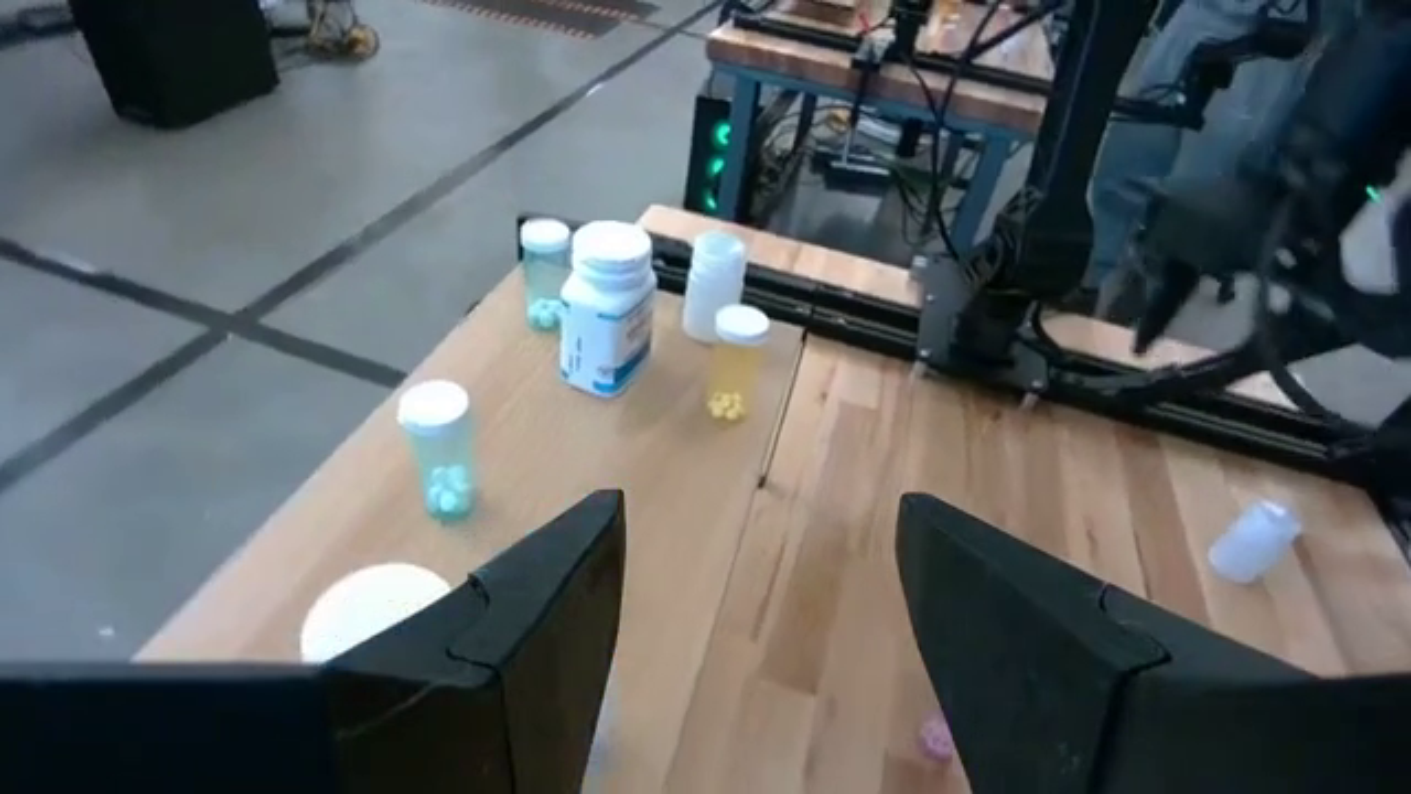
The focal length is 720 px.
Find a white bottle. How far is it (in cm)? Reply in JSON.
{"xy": [717, 250], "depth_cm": 41.7}
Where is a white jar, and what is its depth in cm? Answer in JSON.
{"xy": [609, 287], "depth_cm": 35.8}
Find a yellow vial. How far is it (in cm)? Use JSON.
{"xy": [741, 323], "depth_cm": 35.9}
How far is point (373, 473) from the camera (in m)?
0.333
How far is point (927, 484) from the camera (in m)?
0.585
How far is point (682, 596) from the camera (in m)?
0.304
